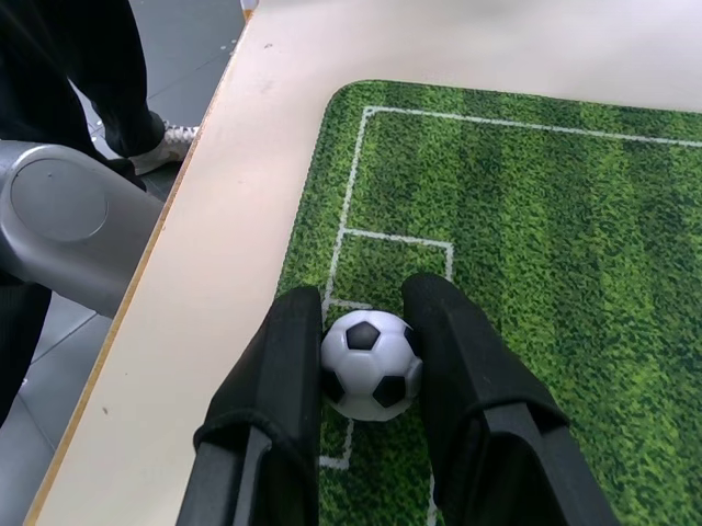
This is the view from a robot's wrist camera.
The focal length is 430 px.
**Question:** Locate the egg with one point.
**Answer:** Not in this picture.

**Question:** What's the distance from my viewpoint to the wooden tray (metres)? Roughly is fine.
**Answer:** No wooden tray visible.

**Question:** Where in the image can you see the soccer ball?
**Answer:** <372, 363>

